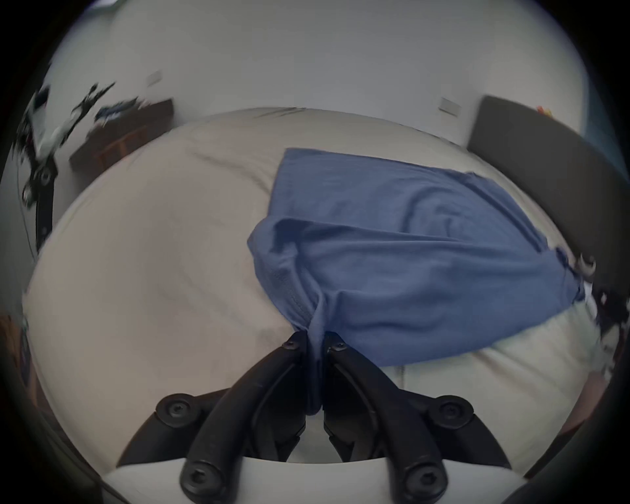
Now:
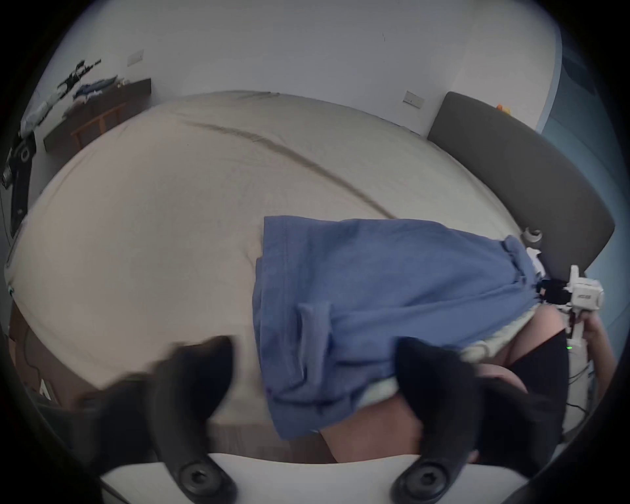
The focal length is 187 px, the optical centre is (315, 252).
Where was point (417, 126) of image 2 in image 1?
[456, 136]
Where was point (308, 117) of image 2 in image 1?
[330, 135]
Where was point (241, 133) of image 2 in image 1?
[236, 168]
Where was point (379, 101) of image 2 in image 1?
[413, 110]
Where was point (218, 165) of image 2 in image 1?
[186, 229]
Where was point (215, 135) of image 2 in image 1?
[205, 172]
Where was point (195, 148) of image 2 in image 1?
[176, 195]
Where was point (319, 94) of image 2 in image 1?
[347, 106]
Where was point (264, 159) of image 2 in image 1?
[246, 216]
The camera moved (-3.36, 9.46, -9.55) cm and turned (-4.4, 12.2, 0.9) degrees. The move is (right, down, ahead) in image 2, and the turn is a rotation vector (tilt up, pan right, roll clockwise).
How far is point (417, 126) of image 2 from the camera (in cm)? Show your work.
Same point in image 1: (456, 136)
Lens distortion: too large to triangulate
Depth by eye ≈ 115.6 cm
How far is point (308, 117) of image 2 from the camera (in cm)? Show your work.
Same point in image 1: (330, 135)
Lens distortion: too large to triangulate
Depth by eye ≈ 52.9 cm
